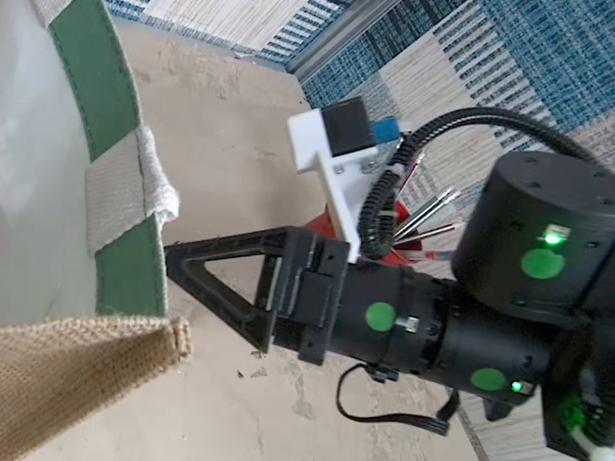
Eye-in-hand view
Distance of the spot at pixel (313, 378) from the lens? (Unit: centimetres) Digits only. 61
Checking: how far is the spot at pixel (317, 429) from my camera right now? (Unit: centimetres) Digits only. 58
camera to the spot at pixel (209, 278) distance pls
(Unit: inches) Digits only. 13
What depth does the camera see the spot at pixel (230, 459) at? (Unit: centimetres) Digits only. 47
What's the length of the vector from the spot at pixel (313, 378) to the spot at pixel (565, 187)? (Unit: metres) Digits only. 0.37
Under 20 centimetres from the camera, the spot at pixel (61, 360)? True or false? true
